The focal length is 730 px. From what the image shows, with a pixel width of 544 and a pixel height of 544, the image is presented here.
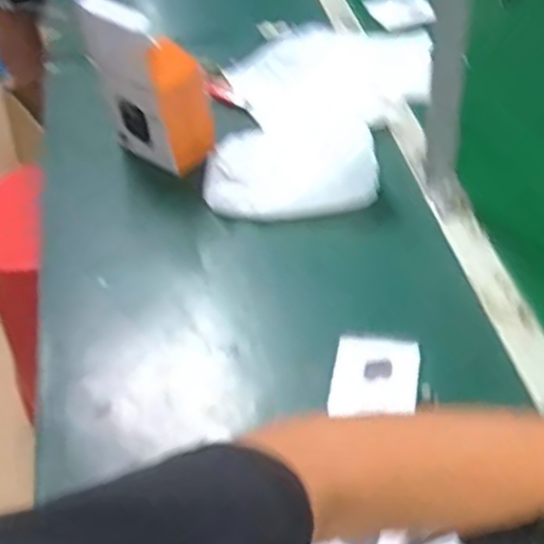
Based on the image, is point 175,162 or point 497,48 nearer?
point 175,162

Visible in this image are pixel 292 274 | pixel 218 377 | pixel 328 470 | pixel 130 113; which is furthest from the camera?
pixel 130 113

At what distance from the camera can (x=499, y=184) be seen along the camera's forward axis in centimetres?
122.1

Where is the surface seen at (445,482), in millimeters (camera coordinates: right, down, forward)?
(95, 114, 386)

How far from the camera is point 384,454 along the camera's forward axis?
1.254 ft

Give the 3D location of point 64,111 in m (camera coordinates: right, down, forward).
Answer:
(-0.241, -0.193, 0.921)

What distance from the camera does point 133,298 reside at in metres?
0.73

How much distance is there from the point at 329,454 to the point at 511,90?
0.95 m

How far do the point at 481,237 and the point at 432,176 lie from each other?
88mm

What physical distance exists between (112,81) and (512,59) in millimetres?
667

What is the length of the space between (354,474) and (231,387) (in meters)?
0.28

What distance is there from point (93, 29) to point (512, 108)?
2.334 ft

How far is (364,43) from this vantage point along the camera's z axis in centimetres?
95.1

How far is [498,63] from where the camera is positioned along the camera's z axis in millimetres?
1154

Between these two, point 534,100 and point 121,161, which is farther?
point 534,100

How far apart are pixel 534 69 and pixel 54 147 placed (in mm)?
744

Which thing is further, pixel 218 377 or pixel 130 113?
pixel 130 113

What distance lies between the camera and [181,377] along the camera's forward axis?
64.5 centimetres

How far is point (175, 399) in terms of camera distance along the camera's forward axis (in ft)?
2.08

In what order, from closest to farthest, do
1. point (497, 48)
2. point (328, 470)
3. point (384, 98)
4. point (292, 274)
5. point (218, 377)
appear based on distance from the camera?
1. point (328, 470)
2. point (218, 377)
3. point (292, 274)
4. point (384, 98)
5. point (497, 48)

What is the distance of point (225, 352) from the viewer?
25.78 inches

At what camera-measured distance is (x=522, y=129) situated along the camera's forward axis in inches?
46.31

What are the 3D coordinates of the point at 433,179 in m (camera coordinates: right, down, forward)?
(0.173, -0.098, 0.752)
